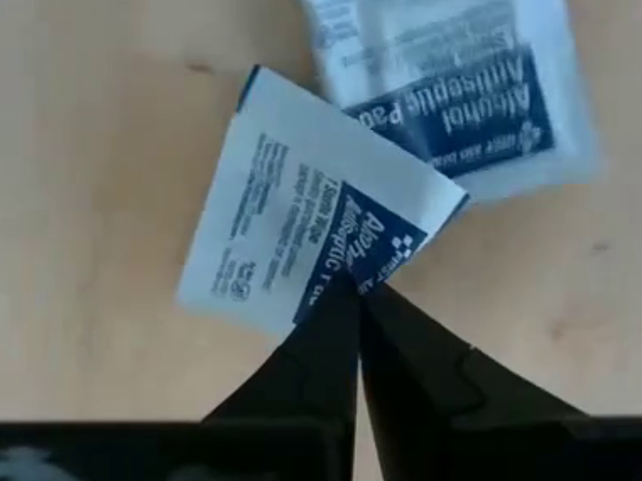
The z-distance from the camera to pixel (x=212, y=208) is 10.8 centimeters.
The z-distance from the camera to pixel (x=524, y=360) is 12.0 centimeters.
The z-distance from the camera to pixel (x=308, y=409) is 6.2 centimeters.
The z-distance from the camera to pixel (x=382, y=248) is 10.4 centimeters.
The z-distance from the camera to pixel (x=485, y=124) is 9.7 centimeters.
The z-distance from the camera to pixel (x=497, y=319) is 11.7 centimeters.
